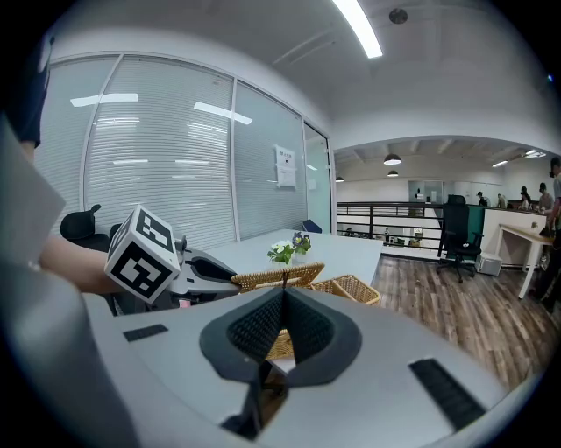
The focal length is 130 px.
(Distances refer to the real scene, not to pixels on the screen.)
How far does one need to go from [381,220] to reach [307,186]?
202.3 cm

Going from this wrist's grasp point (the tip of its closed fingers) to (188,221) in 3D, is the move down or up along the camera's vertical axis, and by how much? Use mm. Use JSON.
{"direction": "up", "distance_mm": 56}

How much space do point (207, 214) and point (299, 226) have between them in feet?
3.77

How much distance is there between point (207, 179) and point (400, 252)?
3.15 meters

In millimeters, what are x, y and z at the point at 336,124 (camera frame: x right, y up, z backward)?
(1107, 2085, -2343)

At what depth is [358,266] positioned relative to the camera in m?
0.55

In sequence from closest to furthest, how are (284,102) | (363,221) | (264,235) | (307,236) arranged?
(307,236) < (264,235) < (284,102) < (363,221)

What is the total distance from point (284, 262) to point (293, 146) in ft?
5.19

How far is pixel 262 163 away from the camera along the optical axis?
126.8cm

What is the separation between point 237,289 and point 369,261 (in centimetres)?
64.1

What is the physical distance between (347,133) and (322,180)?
3.959 ft

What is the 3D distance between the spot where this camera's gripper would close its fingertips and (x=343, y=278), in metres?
0.32

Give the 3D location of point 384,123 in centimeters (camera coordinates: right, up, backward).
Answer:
(181.6, 179.1, -172.2)

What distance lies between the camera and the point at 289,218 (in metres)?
1.60

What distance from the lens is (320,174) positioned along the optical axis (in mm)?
2215

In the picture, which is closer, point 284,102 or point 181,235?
point 181,235

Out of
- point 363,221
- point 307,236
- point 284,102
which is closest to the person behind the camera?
point 307,236

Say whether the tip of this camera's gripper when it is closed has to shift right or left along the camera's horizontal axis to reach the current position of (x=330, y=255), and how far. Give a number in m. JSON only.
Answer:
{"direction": "right", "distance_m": 0.267}

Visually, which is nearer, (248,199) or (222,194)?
(222,194)

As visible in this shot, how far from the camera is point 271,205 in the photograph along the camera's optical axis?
54.56 inches

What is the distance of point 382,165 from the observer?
350.3cm

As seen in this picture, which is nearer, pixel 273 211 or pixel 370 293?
pixel 370 293

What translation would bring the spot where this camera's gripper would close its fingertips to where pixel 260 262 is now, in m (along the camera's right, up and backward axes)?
(-0.117, -0.160, -0.578)

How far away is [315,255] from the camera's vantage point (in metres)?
0.73

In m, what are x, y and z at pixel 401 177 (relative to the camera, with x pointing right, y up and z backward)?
(3.697, 1.432, -3.270)

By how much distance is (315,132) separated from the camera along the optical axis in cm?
207.8

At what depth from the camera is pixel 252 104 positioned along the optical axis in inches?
43.76
